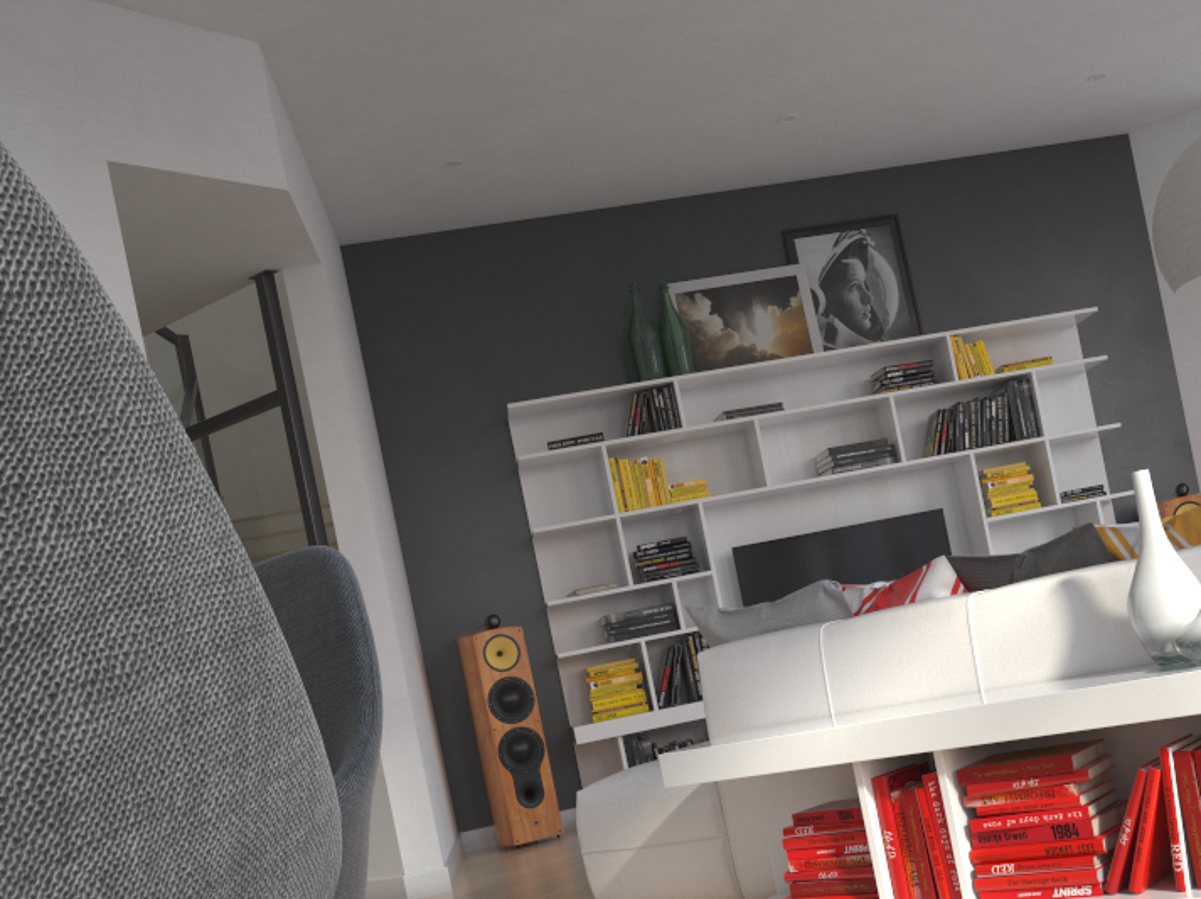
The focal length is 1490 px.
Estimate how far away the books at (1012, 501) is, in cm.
763.3
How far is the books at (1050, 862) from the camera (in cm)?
312.0
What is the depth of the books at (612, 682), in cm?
725.3
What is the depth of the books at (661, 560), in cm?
728.6
